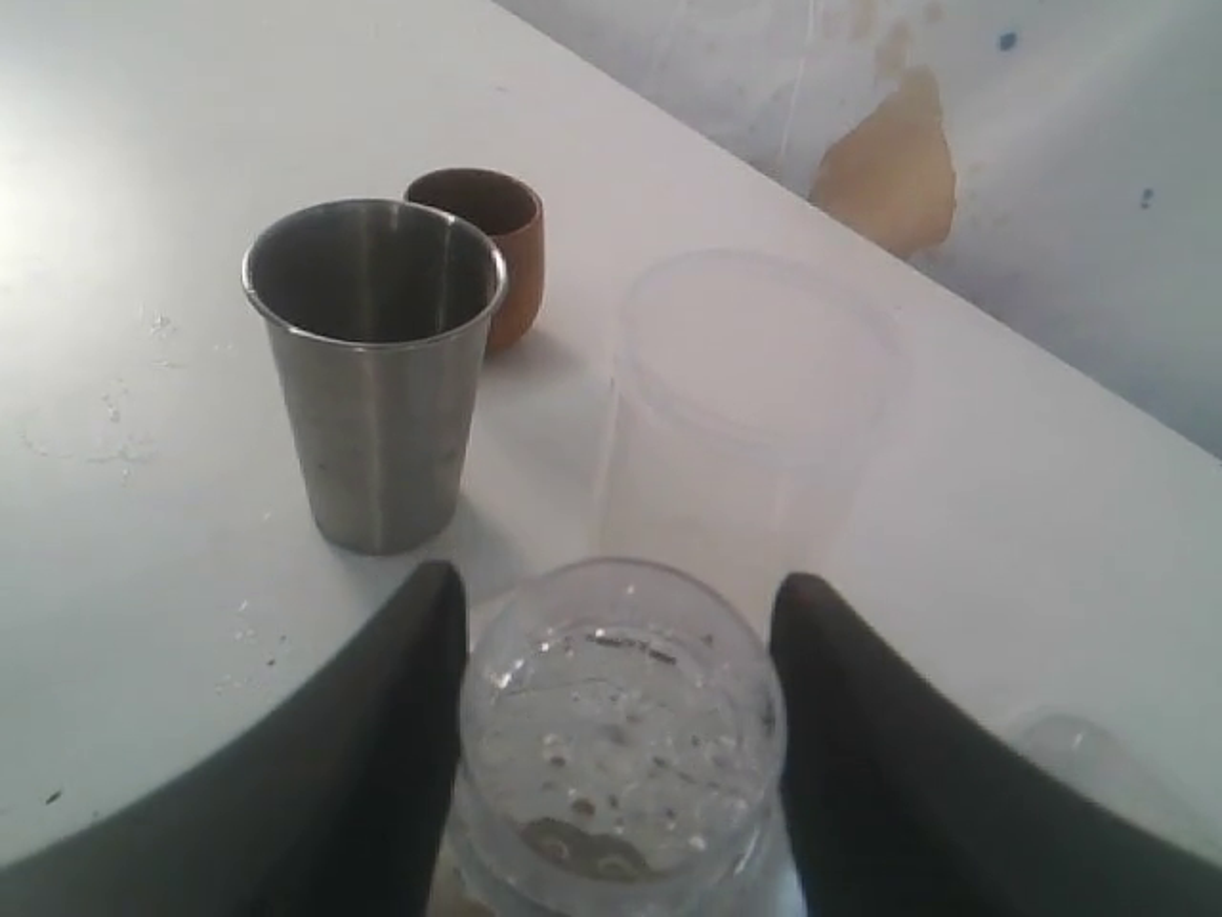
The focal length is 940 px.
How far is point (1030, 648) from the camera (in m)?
0.38
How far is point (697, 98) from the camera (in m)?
0.74
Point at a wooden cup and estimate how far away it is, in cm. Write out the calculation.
Position in the image: (503, 205)
Edges: (457, 168), (535, 316)
Size in pixels = √((535 − 457)² + (316 − 168)²) = 167 px
Physical size ≈ 8.1 cm
Distance from the camera = focal length × physical size / size in pixels = 940 × 8.1 / 167 = 45.6 cm
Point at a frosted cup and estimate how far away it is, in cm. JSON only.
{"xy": [757, 377], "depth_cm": 46.7}
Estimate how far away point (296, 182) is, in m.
0.56
